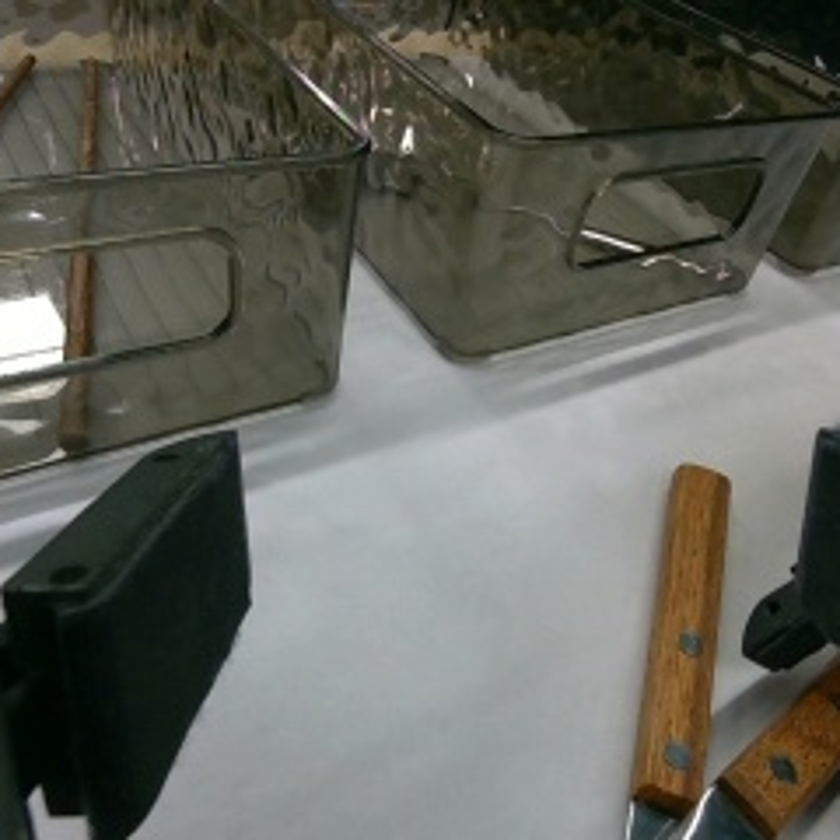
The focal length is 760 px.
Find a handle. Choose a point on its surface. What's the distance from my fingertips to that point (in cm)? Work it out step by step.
Where the fingertips would meet: at (529, 470), depth ≈ 11.4 cm
Handle: at (684, 631), depth ≈ 17.4 cm
Ahead = object depth - fingertip depth = 17.4 - 11.4 = 6.0 cm
Right of the fingertips ≈ 4.1 cm
Down from the fingertips ≈ 4.1 cm
Distance = √(ahead² + right² + down²) = √(6.0² + 4.1² + 4.1²) = 8.3 cm
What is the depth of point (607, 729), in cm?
16.4
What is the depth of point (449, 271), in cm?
23.0
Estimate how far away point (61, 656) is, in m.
0.06
